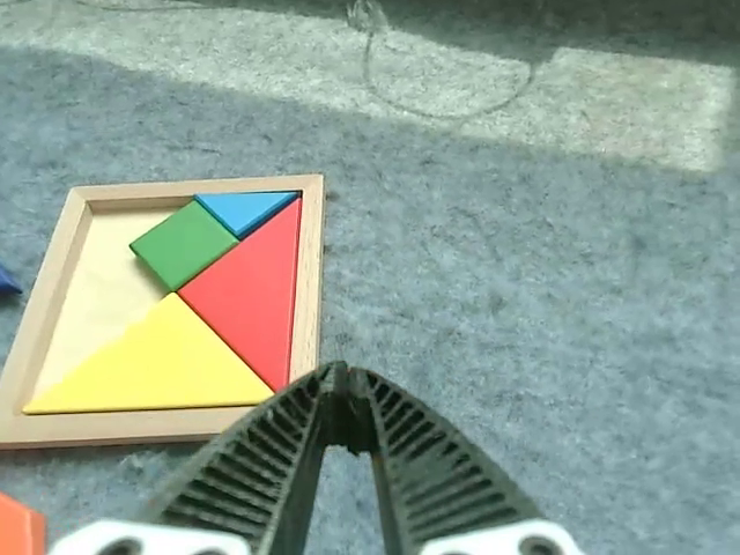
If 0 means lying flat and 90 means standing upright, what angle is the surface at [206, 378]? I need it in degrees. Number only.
2
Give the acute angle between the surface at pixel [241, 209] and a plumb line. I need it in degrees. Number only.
87
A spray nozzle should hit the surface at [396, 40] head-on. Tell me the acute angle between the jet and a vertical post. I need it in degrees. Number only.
0
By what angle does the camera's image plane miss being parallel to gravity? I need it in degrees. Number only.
58
